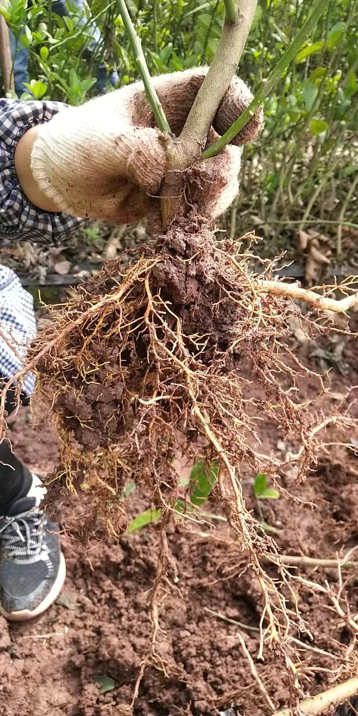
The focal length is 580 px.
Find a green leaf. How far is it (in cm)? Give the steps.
Pixel: (203, 480)
Edges: (195, 505), (213, 460)
Apparent size = √((213 - 195)² + (505 - 460)²) = 48 px
Actual size ≈ 3.9 cm
Depth = focal length × actual size / apparent size = 580 × 3.9 / 48 = 47.1 cm
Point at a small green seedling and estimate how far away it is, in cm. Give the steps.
Pixel: (196, 494)
Edges: (128, 530), (218, 470)
Apparent size = √((218 - 128)² + (530 - 470)²) = 108 px
Actual size ≈ 8.8 cm
Depth = focal length × actual size / apparent size = 580 × 8.8 / 108 = 47.3 cm
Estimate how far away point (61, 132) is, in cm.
41.8
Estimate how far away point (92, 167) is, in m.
0.42
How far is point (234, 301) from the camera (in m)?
0.41
